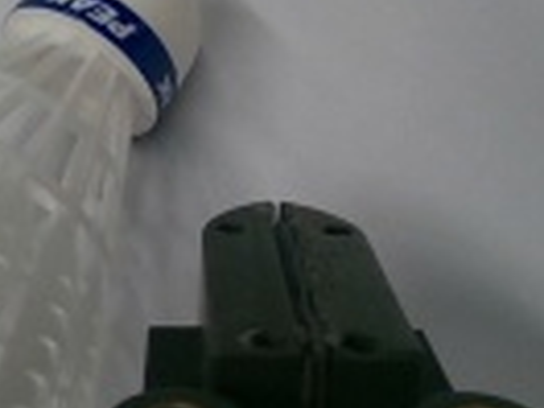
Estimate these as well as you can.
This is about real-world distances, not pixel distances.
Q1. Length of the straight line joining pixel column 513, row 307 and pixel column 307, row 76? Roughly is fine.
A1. 5 cm.

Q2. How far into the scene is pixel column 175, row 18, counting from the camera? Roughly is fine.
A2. 12 cm.

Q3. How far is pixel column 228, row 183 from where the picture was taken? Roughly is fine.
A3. 13 cm.

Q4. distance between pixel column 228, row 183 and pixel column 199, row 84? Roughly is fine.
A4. 2 cm.

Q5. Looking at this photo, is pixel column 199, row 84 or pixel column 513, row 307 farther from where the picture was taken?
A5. Pixel column 199, row 84.

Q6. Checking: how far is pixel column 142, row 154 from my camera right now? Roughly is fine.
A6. 13 cm.

